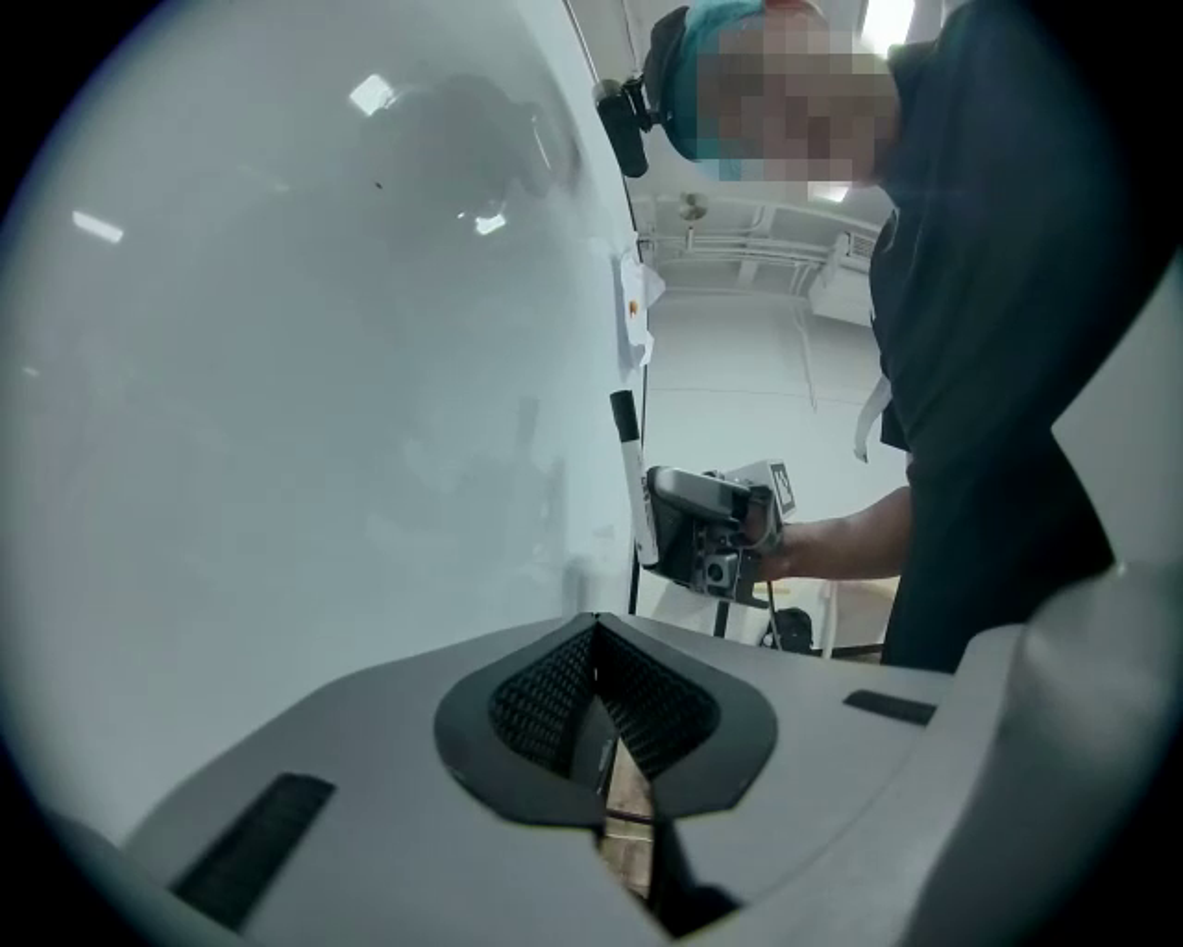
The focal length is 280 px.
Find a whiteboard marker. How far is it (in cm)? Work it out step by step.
Pixel: (621, 400)
Endpoints: (620, 390), (651, 565)
Apparent size = √((651 - 620)² + (565 - 390)²) = 178 px
Real size ≈ 14.1 cm
Distance from the camera = focal length × real size / apparent size = 280 × 14.1 / 178 = 22.2 cm
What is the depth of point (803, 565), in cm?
26.1
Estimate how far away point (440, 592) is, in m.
0.10
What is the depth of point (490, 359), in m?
0.12
